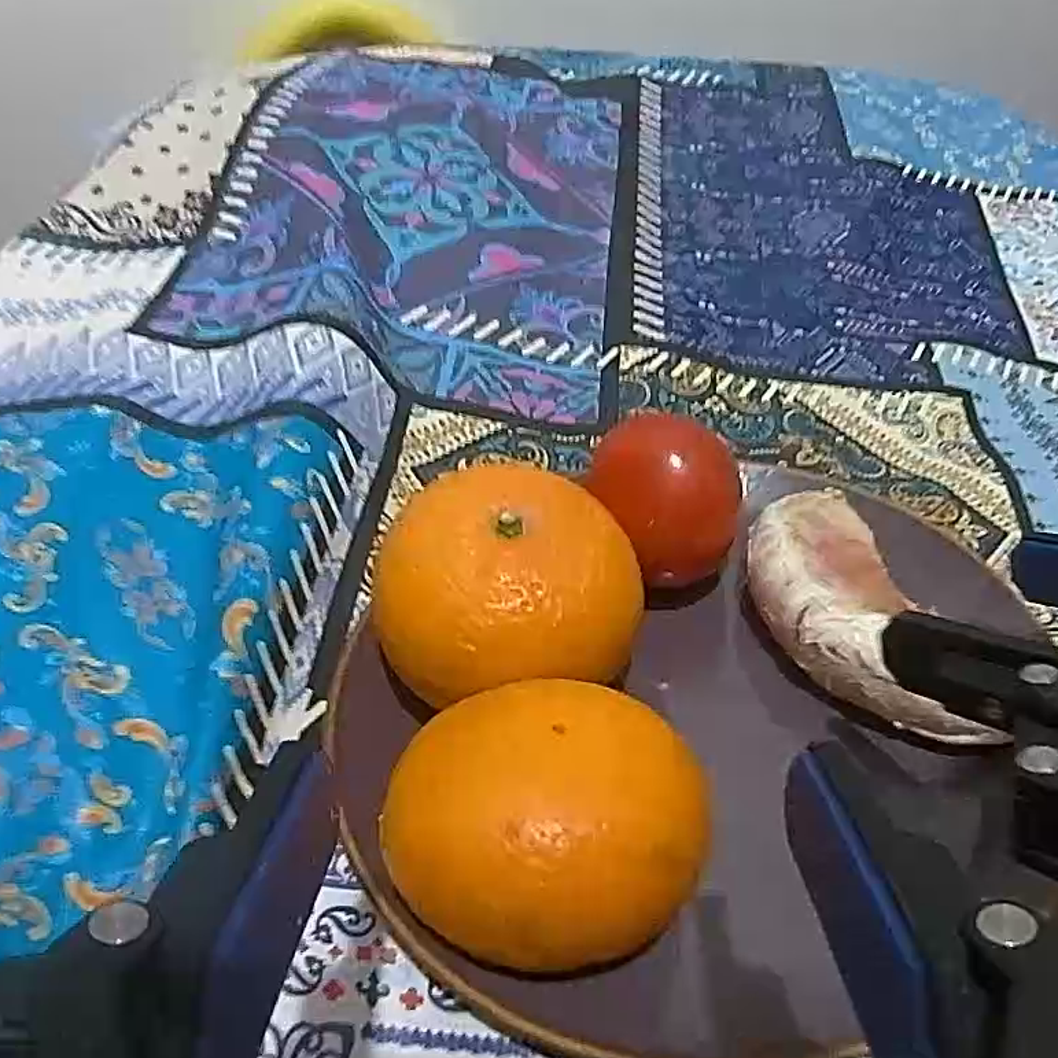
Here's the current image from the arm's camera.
* **farther from viewpoint the red tomato vs the large round orange seen at (545, 815):** The red tomato.
* **dist the red tomato seen at (667, 475) to the brown plate seen at (736, 988):** 134 mm.
* **gripper opening for the large round orange seen at (545, 815):** 64 mm.
